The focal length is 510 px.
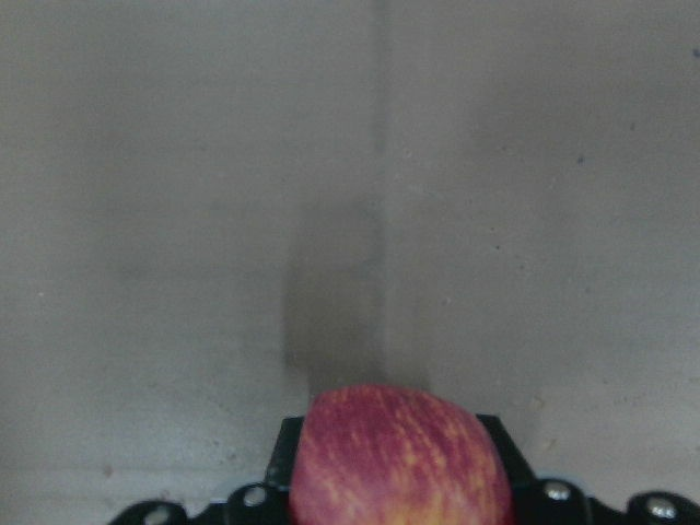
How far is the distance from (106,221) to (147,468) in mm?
78

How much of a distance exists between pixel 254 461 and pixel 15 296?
0.089m

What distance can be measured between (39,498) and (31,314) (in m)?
0.059

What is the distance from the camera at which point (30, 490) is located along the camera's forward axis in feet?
0.520

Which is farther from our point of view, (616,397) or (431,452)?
(616,397)

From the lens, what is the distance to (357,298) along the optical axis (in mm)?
152

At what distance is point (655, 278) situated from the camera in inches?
5.96

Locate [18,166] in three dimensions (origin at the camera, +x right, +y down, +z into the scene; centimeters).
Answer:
(-10.2, -2.8, 15.1)

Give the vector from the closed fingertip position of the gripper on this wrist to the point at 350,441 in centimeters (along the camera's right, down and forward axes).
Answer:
(-1.2, -1.9, -4.7)

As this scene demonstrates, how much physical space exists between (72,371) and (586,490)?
163 mm

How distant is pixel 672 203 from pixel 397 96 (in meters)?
0.088

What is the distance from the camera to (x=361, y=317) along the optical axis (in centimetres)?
15.3

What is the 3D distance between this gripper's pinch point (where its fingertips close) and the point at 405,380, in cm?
2.4

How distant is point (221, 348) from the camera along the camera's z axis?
15.4 cm

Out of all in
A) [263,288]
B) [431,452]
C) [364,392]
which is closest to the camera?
[431,452]

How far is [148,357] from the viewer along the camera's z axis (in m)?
0.155

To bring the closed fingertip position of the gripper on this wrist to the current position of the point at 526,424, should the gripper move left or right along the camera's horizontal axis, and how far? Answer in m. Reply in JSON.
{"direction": "right", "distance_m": 0.041}

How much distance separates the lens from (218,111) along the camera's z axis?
149mm

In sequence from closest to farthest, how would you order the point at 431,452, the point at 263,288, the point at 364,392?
the point at 431,452, the point at 364,392, the point at 263,288

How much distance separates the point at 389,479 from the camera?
0.342 feet

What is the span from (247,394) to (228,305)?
0.028 metres

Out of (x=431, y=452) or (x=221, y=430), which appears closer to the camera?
(x=431, y=452)

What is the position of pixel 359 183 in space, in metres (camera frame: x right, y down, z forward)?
(0.001, -0.023, 0.150)

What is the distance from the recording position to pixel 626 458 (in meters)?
0.155

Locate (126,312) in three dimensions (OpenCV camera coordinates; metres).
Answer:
(-0.070, 0.016, 0.154)

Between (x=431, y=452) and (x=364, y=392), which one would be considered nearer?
(x=431, y=452)
